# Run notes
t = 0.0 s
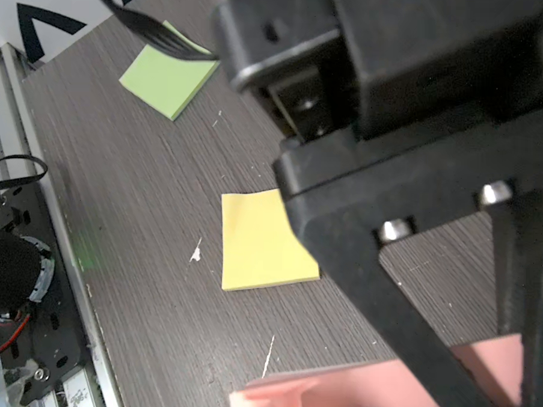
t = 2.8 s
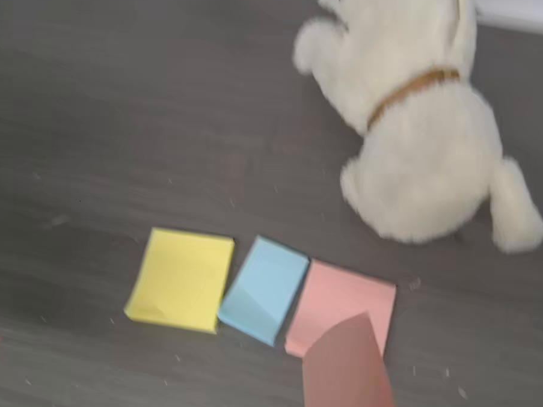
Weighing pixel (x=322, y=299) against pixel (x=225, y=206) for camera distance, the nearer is pixel (x=322, y=299).
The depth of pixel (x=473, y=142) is 27.4 centimeters.
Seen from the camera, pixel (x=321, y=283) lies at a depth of 34.5 centimeters.
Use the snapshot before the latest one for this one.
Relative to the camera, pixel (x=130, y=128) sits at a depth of 43.7 centimeters.
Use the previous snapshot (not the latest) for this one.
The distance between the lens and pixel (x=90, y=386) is 33.7 centimeters.
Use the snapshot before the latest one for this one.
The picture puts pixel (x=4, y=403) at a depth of 35.4 centimeters.
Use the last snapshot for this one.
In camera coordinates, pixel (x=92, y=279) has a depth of 38.6 centimeters.
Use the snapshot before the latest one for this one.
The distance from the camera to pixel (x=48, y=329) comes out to 36.1 centimeters.
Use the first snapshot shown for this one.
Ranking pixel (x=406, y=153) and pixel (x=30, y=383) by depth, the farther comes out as pixel (x=30, y=383).
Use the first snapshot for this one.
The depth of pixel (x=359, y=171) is 8.2 centimeters.
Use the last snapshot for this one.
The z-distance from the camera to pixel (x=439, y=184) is 28.1 centimeters.
